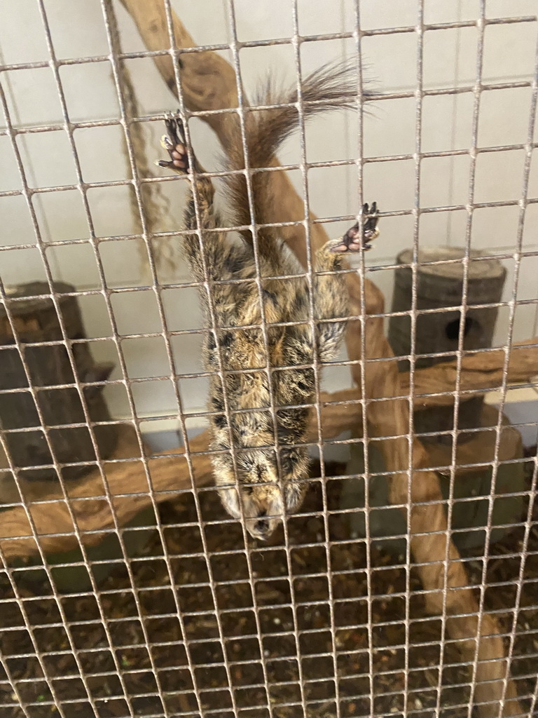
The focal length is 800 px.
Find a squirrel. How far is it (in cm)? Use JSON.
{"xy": [281, 302], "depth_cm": 53.9}
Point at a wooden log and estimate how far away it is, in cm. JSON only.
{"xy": [378, 377], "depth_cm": 54.5}
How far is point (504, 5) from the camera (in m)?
0.600
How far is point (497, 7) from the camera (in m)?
0.600
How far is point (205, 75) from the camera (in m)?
0.470
